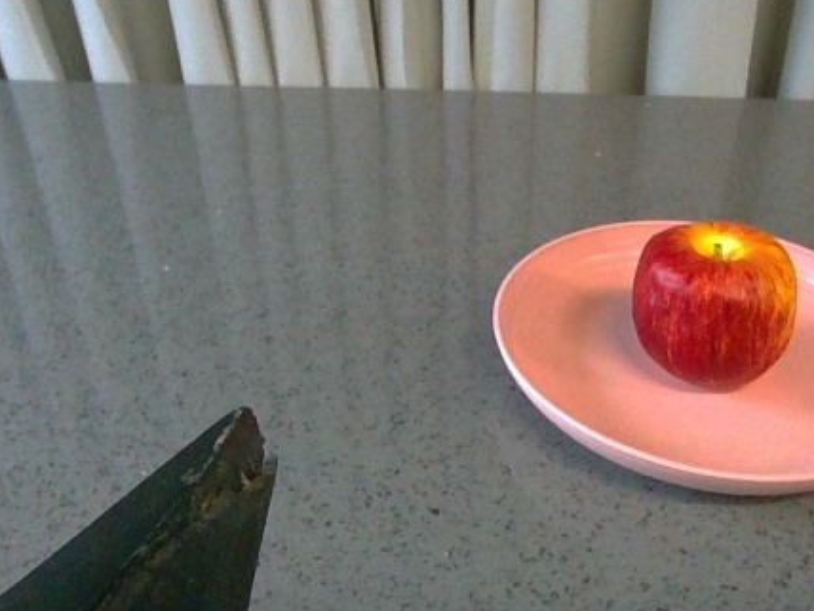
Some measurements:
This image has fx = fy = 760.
From the camera's view, to sweep the apple away from the gripper, do you sweep to the left? -> no
In the camera image, which side of the apple, right or left, is the one farther from the gripper? -> right
Suppose the plate at (811, 427) and a cup placed at the exact middle of the image trade positions. Which way does the cup travel, left or right? -> right
